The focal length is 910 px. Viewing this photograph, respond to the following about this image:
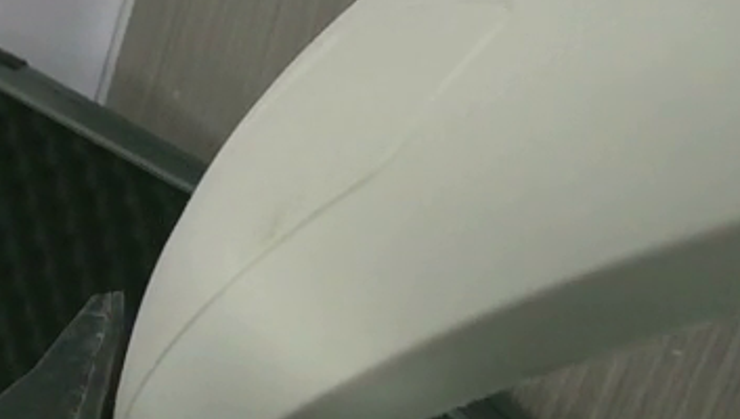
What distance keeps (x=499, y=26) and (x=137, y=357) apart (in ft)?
0.154

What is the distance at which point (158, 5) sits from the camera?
60.0 cm

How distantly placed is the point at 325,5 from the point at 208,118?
0.354 ft

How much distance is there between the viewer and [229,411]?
7.3 centimetres

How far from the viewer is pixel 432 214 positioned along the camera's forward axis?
0.069 meters

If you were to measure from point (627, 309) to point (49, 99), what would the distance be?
0.426 meters

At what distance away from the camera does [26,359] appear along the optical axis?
1.676 ft

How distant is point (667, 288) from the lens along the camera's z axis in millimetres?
62

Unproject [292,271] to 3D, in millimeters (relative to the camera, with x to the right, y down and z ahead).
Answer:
(-7, 5, 75)

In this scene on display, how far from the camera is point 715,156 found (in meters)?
0.062

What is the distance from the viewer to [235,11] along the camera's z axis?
0.555m

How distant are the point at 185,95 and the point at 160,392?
515mm

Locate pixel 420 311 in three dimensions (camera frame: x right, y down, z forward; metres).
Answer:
(0.003, 0.007, 0.067)

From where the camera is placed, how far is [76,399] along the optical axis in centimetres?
9.2

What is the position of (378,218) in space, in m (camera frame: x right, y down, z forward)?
(0.000, 0.001, 0.072)

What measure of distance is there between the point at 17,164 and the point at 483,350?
45.1 centimetres

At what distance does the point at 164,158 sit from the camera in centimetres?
45.7

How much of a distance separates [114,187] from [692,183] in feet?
1.437
